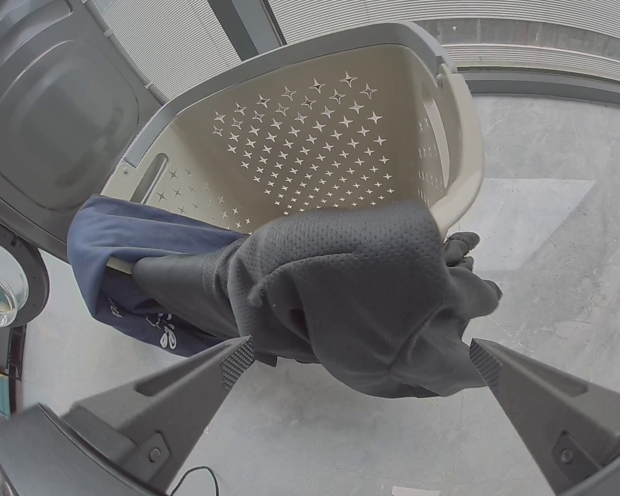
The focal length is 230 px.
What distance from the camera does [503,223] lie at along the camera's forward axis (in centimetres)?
35.4

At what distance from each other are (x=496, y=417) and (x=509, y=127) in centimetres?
65.6

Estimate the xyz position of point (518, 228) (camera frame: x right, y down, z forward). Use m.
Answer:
(0.394, -0.029, 0.337)

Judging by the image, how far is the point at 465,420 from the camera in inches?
10.52

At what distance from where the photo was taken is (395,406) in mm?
323

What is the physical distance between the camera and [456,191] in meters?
0.068

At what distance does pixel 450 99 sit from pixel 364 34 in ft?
0.520

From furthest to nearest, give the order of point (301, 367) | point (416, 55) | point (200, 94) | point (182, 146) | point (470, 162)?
point (301, 367), point (182, 146), point (200, 94), point (416, 55), point (470, 162)

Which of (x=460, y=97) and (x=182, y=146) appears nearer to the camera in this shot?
(x=460, y=97)

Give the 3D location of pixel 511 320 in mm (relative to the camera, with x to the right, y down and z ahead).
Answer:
(323, 131, 291)

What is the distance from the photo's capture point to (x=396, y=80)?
0.665 feet

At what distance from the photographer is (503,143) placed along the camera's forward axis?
1.354 feet

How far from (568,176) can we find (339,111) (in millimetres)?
540

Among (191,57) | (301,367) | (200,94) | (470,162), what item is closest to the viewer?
(470,162)

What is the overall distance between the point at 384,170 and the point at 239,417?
54.3 cm

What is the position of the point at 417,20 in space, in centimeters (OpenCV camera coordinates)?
(27.4, -63.8, 42.7)

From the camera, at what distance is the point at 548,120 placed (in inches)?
14.60

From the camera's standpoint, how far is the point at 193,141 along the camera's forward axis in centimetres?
34.0

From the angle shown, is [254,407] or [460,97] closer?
[460,97]

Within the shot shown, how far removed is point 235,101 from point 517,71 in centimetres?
82.8

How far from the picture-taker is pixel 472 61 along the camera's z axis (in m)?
0.468

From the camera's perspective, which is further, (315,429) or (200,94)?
(315,429)

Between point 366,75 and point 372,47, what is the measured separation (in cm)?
3.6
